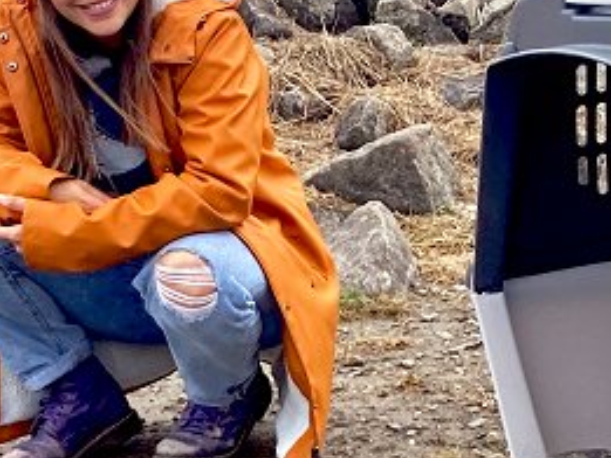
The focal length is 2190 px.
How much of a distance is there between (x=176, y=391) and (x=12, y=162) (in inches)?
37.8

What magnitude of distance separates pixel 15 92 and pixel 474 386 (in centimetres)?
118

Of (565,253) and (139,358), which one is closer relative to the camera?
(565,253)

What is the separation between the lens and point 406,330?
4.90 meters

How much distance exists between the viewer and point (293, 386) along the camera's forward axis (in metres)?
3.86

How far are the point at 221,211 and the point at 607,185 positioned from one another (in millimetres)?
688

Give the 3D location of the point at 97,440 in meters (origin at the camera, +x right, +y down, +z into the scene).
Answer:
(-0.39, 0.40, 4.12)

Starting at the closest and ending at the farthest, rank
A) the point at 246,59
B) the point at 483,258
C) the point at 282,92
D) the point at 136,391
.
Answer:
the point at 483,258 < the point at 246,59 < the point at 136,391 < the point at 282,92

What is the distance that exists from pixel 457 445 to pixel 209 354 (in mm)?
568

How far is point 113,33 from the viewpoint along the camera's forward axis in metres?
3.75

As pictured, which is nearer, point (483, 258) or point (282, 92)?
point (483, 258)

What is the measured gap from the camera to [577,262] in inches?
131

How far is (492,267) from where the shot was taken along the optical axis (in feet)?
10.6

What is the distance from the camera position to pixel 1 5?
3.84m

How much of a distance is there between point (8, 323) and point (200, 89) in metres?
0.60

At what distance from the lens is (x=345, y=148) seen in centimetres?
652

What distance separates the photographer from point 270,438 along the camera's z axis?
13.7 ft

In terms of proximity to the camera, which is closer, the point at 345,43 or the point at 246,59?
the point at 246,59

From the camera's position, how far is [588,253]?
334 cm

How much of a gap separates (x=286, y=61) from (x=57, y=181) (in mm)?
3474

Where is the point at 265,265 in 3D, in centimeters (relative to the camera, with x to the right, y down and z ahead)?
(-7, 6, 375)

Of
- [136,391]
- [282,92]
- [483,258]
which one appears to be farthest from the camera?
[282,92]

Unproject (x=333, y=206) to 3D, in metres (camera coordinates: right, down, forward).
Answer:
(0.08, -0.06, 5.86)
